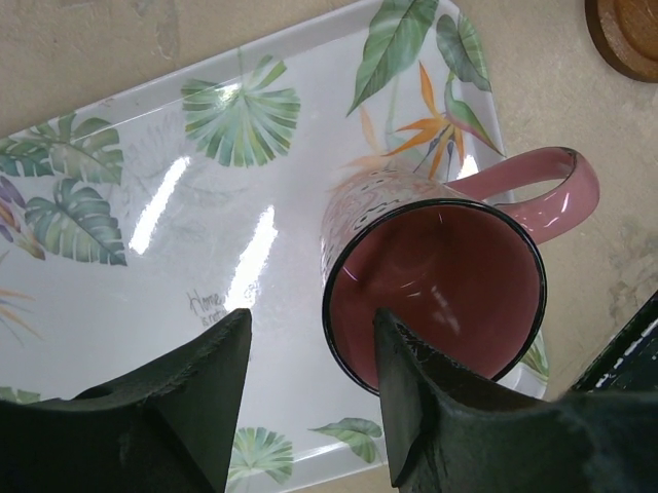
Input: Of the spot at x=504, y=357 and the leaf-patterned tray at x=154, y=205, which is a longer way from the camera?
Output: leaf-patterned tray at x=154, y=205
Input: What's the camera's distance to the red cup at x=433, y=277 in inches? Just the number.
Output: 9.9
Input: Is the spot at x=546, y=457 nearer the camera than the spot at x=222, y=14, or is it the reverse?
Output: spot at x=546, y=457
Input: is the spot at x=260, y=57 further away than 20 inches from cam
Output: no
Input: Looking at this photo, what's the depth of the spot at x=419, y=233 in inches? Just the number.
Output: 10.0
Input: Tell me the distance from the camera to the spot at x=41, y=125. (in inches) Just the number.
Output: 9.3
